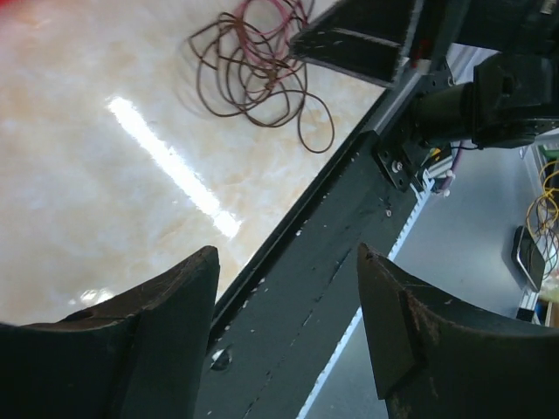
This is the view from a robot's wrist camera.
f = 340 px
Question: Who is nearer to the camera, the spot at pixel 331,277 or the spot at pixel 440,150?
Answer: the spot at pixel 331,277

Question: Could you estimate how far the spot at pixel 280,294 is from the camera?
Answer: approx. 0.292 m

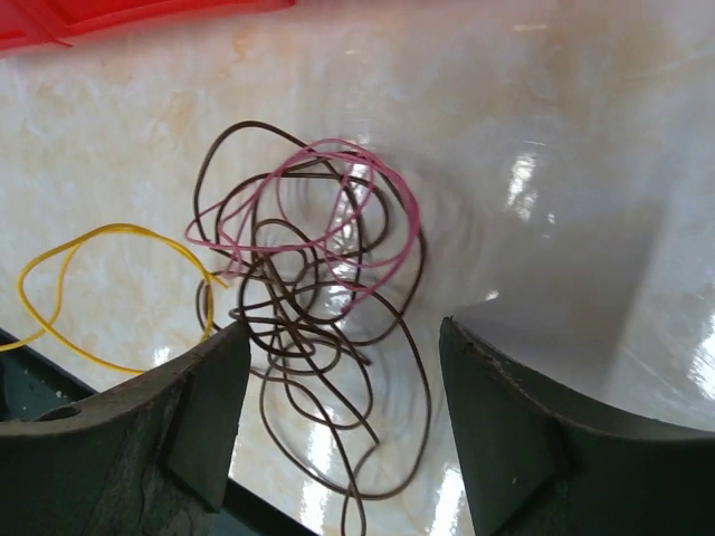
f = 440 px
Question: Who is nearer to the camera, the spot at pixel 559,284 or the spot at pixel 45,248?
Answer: the spot at pixel 559,284

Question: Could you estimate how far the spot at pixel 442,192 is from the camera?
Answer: approx. 0.144 m

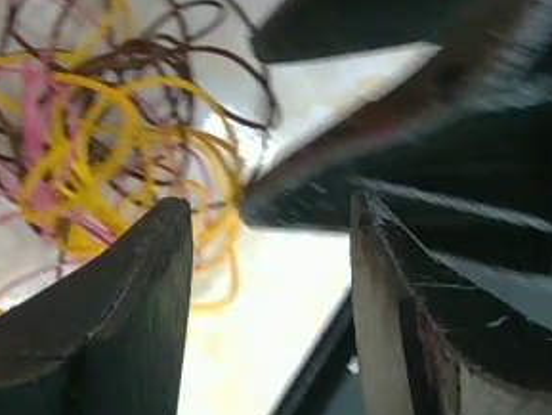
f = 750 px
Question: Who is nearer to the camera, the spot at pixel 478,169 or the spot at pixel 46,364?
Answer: the spot at pixel 46,364

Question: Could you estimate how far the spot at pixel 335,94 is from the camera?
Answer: approx. 0.288 m

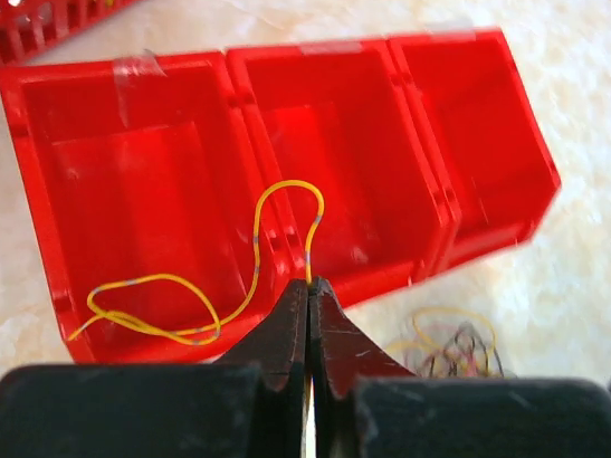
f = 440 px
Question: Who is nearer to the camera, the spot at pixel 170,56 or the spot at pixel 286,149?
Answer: the spot at pixel 170,56

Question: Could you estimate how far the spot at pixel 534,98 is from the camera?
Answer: approx. 0.474 m

